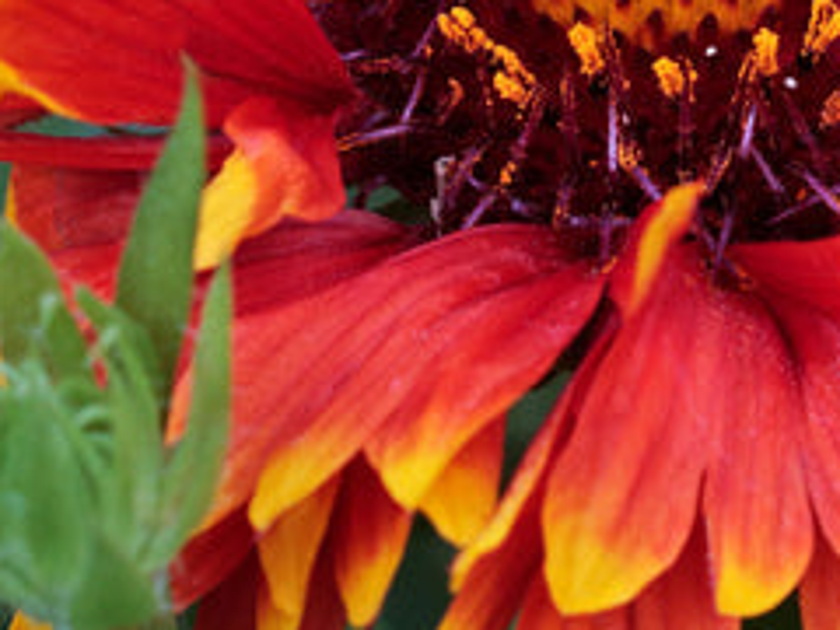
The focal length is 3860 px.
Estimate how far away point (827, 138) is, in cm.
17.0
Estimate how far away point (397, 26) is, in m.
0.18
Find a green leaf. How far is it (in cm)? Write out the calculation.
Pixel: (166, 236)
Edges: (159, 390), (190, 71)
Apparent size = sqrt((190 - 159)**2 + (390 - 71)**2) = 321 px
Real size ~ 1.1 cm
Depth = focal length * real size / apparent size = 3860 * 1.1 / 321 = 13.2 cm
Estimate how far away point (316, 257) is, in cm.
15.4
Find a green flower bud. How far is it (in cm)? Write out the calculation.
Pixel: (64, 418)
Edges: (1, 600), (190, 89)
Apparent size = sqrt((190 - 1)**2 + (600 - 89)**2) = 545 px
Real size ~ 1.8 cm
Depth = focal length * real size / apparent size = 3860 * 1.8 / 545 = 12.7 cm
